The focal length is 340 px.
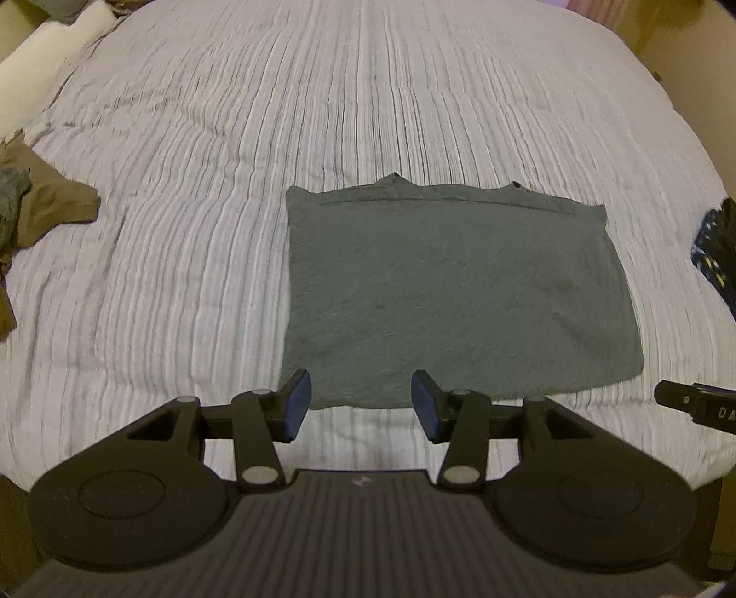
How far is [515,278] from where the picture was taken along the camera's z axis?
39.7 centimetres

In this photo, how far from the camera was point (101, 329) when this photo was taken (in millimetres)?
341

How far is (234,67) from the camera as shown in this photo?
53.8 centimetres

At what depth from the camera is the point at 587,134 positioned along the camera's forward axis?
1.703 feet

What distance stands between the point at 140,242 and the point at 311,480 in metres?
0.457

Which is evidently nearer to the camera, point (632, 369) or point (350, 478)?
point (350, 478)

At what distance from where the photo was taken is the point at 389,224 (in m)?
0.417

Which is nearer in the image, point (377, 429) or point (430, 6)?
point (377, 429)

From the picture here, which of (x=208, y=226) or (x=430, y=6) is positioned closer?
(x=208, y=226)

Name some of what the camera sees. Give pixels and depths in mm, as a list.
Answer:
- bed (322, 115): 488 mm
- folded grey shirt (456, 295): 385 mm

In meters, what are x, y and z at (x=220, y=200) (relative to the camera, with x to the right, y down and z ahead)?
(-0.197, -0.130, 0.424)

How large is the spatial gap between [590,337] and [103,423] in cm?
60.2

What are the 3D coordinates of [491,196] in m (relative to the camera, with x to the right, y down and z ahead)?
(0.171, -0.139, 0.441)

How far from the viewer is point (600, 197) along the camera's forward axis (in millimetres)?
465

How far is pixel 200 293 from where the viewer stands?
14.74 inches

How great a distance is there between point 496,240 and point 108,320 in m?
0.506

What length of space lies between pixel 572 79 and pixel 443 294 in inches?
26.60

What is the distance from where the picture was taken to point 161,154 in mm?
452
